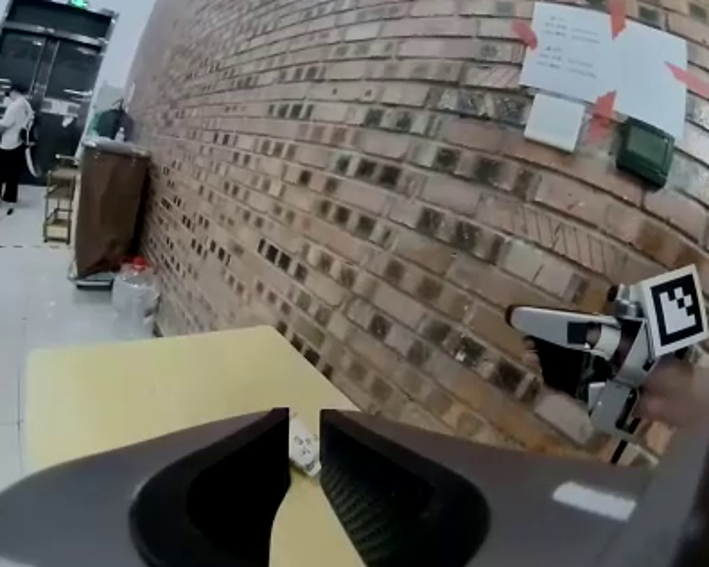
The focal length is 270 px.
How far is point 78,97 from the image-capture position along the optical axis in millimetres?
2260

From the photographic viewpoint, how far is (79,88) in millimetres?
2219

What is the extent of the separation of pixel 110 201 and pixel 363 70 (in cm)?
163.8

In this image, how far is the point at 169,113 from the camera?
4.448 feet

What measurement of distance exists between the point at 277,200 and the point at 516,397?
0.749 meters

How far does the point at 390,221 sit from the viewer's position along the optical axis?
568 mm

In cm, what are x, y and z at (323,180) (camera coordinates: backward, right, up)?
(-66.1, -7.2, 26.3)

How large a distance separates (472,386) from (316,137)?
0.686 m

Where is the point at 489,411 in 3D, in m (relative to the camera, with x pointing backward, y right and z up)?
(-0.463, 0.253, -0.232)

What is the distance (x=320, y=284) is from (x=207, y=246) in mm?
633

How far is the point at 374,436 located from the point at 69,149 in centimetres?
520.7

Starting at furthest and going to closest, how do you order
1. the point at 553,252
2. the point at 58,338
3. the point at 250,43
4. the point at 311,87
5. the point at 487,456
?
the point at 58,338
the point at 250,43
the point at 311,87
the point at 553,252
the point at 487,456

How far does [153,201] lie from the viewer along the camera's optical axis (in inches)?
57.55

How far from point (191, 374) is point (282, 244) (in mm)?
427

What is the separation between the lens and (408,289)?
21.64 inches

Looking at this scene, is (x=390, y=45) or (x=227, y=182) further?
(x=227, y=182)

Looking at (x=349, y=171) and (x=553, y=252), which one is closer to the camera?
(x=553, y=252)

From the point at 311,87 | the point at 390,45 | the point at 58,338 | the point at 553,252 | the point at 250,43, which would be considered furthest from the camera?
the point at 58,338

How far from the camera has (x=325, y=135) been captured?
2.137 ft

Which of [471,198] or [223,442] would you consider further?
[471,198]

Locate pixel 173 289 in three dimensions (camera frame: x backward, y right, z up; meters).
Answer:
(-1.229, -0.951, -0.035)

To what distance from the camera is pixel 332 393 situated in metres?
0.621

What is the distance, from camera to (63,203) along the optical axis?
1.732m
